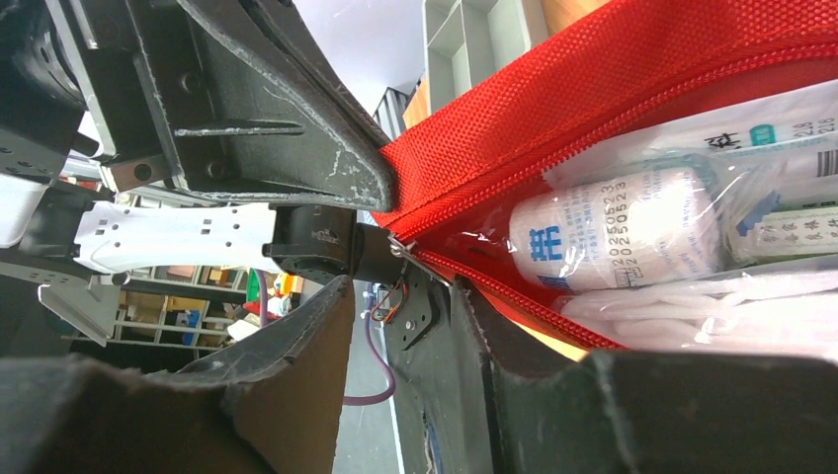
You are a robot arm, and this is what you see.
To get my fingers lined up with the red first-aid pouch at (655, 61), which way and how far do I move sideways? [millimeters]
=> 66 mm to the right.
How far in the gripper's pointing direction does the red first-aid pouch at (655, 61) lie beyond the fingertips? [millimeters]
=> 19 mm.
